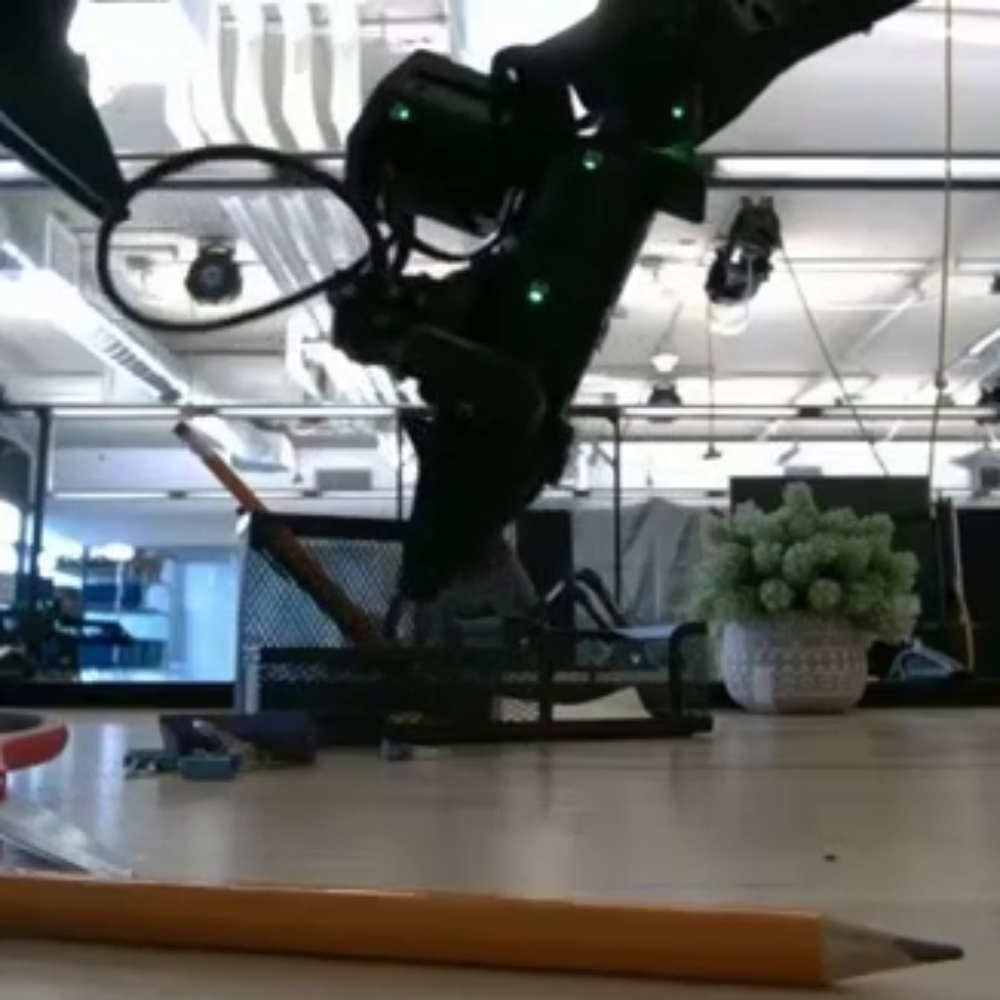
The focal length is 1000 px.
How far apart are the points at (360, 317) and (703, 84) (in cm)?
17.5
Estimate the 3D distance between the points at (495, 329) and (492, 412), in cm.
8.1
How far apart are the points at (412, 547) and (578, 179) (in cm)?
16.8
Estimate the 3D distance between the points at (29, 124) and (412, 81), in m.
0.156
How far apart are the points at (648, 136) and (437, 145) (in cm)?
9.5
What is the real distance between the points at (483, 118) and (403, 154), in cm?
3.8
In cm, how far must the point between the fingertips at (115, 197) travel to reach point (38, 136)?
3.9
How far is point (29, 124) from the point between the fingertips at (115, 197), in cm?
4.3
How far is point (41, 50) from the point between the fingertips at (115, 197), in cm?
5.7
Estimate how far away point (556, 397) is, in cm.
41.7
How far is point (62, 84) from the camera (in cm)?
37.8
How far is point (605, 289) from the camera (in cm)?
42.6
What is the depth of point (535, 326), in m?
0.414
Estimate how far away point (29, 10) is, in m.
0.369
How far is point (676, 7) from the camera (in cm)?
40.6
